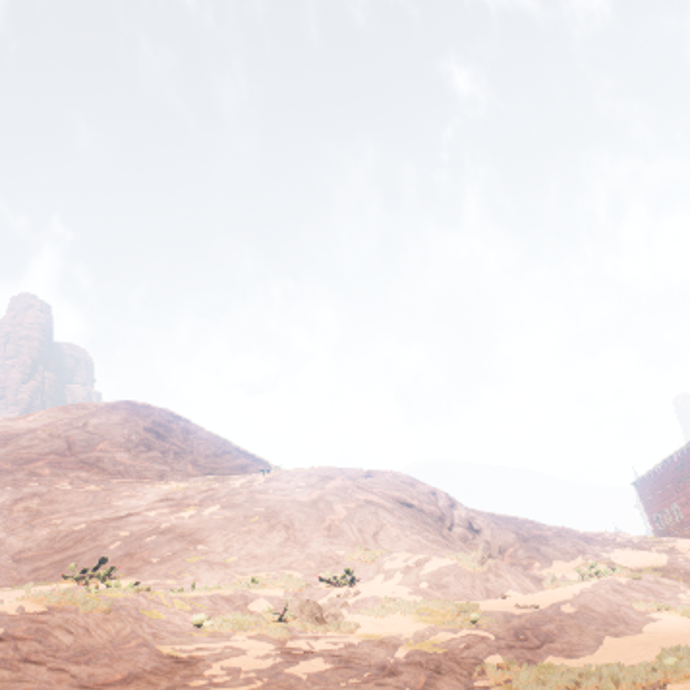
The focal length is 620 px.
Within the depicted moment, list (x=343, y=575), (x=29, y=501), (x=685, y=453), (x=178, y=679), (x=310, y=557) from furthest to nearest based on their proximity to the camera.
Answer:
1. (x=685, y=453)
2. (x=29, y=501)
3. (x=310, y=557)
4. (x=343, y=575)
5. (x=178, y=679)

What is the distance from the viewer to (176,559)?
60.9ft

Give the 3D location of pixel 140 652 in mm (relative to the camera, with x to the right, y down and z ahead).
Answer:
(-3052, 4773, 9955)

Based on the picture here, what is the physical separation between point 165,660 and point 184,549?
32.5ft

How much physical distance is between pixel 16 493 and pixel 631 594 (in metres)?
22.3

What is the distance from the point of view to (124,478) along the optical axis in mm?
30887

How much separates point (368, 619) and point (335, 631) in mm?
1277

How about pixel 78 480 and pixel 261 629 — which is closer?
pixel 261 629

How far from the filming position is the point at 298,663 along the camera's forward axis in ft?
32.5

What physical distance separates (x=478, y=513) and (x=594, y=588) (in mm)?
17881

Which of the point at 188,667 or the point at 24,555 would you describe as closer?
the point at 188,667

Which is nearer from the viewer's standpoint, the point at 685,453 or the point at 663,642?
the point at 663,642

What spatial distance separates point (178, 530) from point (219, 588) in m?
6.24

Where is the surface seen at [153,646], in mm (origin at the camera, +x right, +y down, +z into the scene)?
(-2944, 4845, 10269)

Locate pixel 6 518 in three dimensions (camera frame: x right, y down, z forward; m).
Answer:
(-11.41, 6.13, 23.18)

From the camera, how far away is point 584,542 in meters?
32.8

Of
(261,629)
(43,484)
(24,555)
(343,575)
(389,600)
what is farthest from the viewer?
(43,484)

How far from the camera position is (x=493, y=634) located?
37.6 feet

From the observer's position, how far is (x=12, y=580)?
18.6 metres

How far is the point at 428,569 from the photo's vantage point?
17.0 metres

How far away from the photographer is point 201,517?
876 inches

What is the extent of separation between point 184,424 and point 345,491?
21.5m

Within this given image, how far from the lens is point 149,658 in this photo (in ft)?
32.0
